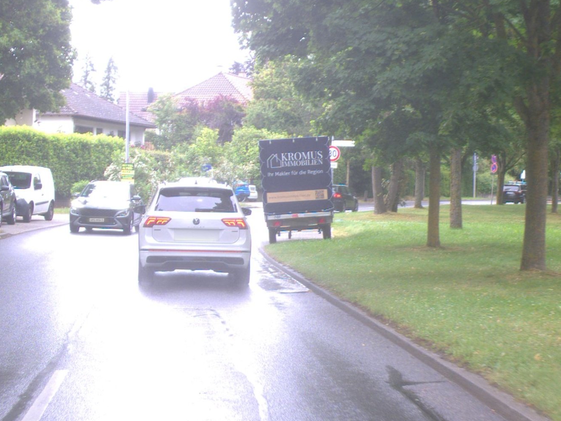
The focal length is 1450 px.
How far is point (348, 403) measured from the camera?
34.8 feet

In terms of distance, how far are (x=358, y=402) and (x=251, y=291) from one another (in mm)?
11892

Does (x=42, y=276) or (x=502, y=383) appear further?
(x=42, y=276)

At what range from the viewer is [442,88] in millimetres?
18848

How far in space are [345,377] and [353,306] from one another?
6996 millimetres

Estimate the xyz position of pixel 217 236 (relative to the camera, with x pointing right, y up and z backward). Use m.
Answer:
(-0.96, -0.40, -22.34)

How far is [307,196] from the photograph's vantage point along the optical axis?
38.1m

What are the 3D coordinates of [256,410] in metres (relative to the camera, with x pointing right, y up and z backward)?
(-0.17, -1.40, -10.25)

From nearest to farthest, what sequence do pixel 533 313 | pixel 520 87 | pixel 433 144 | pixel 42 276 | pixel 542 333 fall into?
1. pixel 542 333
2. pixel 533 313
3. pixel 520 87
4. pixel 42 276
5. pixel 433 144

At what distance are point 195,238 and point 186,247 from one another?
0.21 m

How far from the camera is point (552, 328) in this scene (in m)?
14.3

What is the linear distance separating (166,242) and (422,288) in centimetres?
454

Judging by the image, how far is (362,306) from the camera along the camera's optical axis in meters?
18.6

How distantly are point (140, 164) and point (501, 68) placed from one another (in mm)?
44494

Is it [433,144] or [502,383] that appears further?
[433,144]

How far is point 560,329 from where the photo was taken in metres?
14.4

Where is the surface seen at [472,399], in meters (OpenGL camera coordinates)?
(1.44, -1.40, -10.86)

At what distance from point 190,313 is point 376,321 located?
8.67 ft

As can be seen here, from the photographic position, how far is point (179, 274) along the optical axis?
22.2 m

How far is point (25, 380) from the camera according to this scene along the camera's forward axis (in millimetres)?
11842

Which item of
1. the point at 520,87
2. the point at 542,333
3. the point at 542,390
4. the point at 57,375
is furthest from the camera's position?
the point at 520,87

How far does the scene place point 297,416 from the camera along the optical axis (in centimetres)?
1004

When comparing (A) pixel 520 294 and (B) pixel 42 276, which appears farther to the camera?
(B) pixel 42 276
